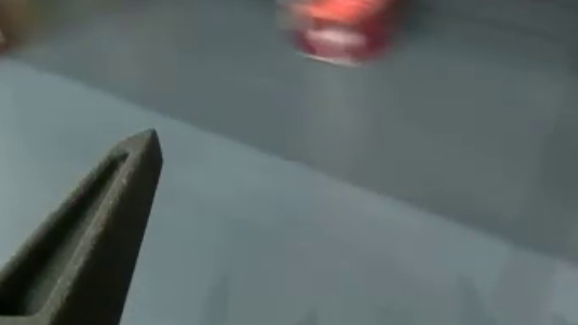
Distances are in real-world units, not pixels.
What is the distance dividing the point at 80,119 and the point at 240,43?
11.8 centimetres

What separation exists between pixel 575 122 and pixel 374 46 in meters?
0.137

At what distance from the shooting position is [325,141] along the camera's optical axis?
0.319 metres

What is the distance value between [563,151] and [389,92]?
0.109 metres

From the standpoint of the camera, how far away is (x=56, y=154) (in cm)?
32.3

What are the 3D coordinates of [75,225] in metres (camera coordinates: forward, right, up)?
(0.097, -0.036, -0.011)

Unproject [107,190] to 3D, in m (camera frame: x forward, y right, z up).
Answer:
(0.104, -0.033, -0.005)

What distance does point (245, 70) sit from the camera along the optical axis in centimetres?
36.9

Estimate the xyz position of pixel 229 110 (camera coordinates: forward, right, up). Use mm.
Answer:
(341, -36, 32)

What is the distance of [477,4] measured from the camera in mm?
390

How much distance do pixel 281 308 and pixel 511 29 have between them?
25.5 cm

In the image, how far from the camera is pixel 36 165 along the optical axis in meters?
0.318

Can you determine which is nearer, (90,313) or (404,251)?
(90,313)

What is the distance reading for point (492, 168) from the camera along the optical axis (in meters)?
0.298

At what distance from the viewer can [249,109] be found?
34.2cm

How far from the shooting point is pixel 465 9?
0.387 metres

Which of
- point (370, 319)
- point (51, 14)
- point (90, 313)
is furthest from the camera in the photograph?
point (51, 14)

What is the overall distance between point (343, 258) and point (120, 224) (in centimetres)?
17.7

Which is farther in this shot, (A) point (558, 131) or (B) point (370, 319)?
(A) point (558, 131)

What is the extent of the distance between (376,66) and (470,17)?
85 millimetres

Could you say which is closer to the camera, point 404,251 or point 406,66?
point 404,251

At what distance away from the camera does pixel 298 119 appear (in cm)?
33.3

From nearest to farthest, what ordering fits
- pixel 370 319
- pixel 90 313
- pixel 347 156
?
pixel 90 313 < pixel 370 319 < pixel 347 156
